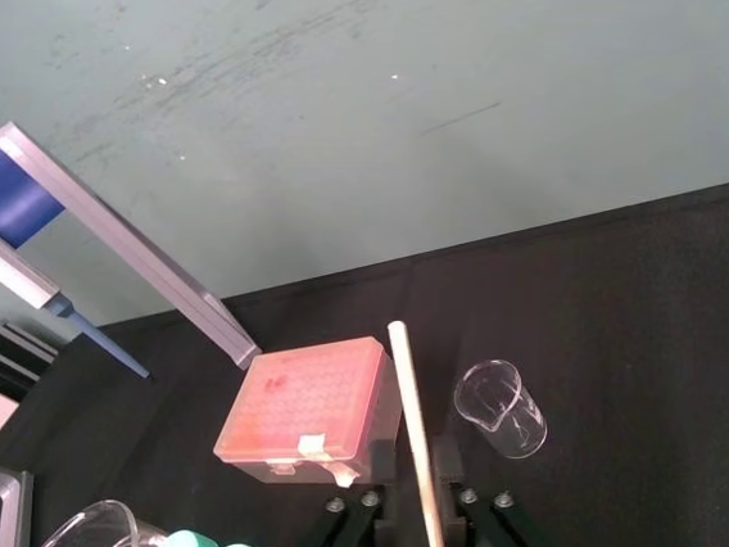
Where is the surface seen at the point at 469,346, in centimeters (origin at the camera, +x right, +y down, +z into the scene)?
(7.7, 5.3, 36.9)

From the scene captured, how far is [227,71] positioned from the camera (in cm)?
70.2

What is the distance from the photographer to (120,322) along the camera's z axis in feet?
2.446

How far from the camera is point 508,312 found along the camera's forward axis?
1.211 ft

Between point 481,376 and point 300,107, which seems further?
point 300,107

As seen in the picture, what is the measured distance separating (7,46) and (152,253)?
1.858 feet

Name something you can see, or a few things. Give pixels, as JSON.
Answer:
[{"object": "thermometer", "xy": [416, 446]}]

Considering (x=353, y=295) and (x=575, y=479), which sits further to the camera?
(x=353, y=295)

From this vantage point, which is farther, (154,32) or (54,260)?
(54,260)

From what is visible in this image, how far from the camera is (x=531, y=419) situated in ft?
0.911

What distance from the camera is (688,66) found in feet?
1.776

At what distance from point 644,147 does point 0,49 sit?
93.2 centimetres

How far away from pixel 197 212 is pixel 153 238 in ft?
0.528

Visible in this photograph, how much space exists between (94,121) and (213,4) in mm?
337

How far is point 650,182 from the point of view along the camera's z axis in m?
0.662

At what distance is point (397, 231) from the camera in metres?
0.859

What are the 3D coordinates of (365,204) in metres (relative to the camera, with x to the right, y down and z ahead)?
(0.002, -0.113, 0.830)

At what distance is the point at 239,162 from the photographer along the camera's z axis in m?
0.827
